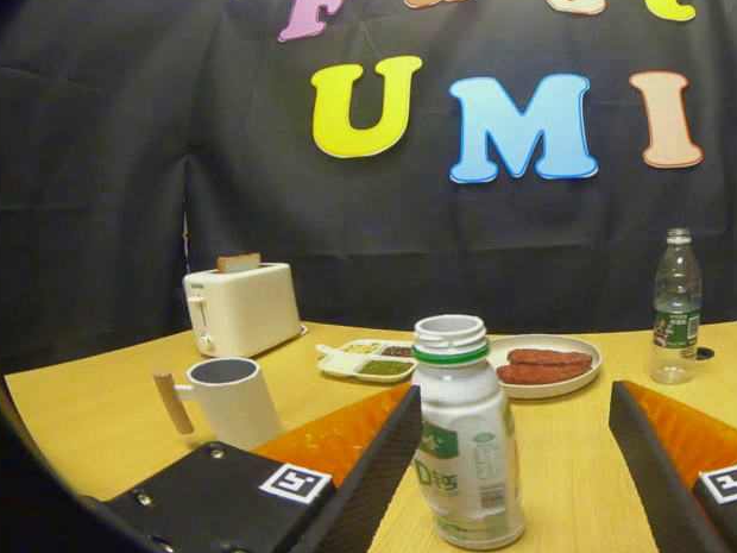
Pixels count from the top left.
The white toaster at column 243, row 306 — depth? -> Close to 69.8cm.
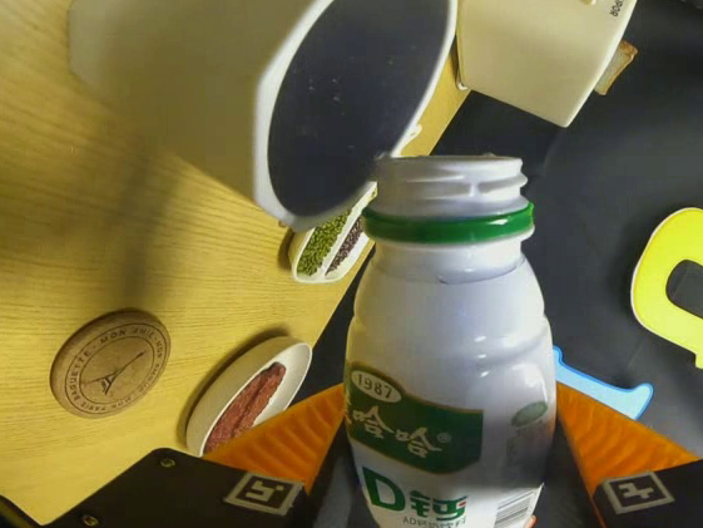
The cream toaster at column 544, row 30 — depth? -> Close to 27.7cm.
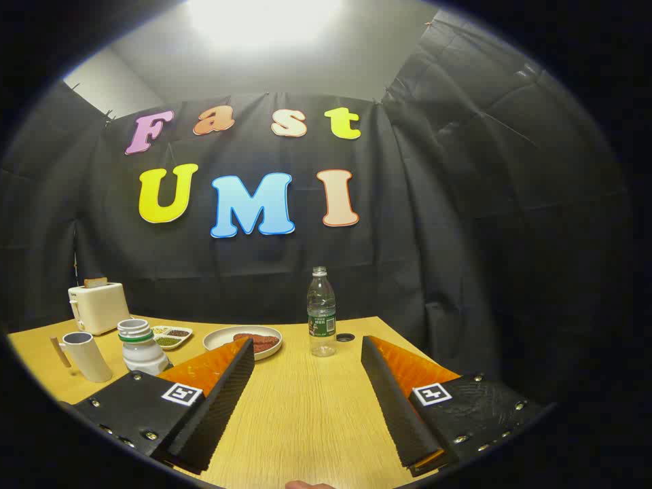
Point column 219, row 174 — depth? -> Close to 90.8cm.
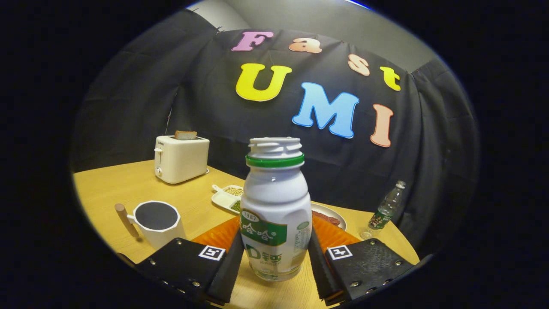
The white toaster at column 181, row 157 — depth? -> Close to 41.1cm.
